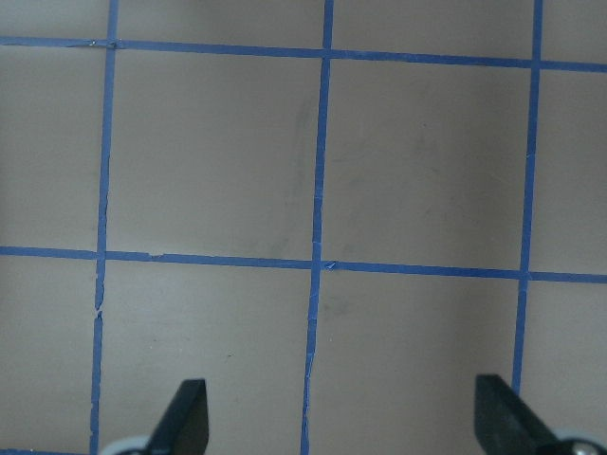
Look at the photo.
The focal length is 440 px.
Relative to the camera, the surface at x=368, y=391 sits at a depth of 50.6 centimeters.
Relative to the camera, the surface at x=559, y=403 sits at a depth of 50.5 centimeters.
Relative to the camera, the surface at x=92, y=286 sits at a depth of 50.1 centimeters.
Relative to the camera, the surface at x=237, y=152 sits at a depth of 49.7 centimeters.
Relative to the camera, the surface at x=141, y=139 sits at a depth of 49.7 centimeters.
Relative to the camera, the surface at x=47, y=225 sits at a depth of 49.9 centimeters.
